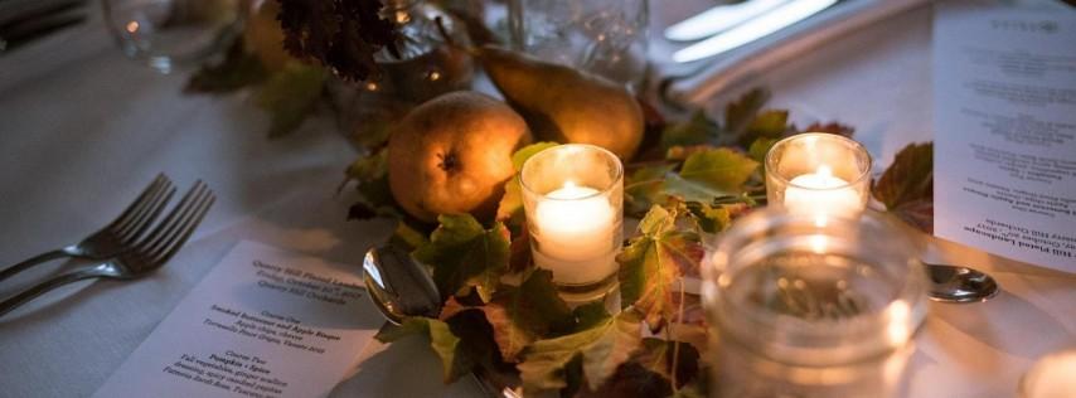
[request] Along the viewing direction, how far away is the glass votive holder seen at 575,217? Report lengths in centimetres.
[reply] Depth: 61.2 cm.
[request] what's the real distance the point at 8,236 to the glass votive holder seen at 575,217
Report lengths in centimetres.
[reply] Best guess: 32.5 cm.
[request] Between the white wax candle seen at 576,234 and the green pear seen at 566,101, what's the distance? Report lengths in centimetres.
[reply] Looks like 10.0 cm.
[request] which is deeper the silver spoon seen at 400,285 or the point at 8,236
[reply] The point at 8,236 lies farther out.
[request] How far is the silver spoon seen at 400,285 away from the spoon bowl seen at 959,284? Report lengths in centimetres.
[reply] Straight line: 25.7 cm.
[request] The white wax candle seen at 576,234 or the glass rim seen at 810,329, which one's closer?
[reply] That would be the glass rim.
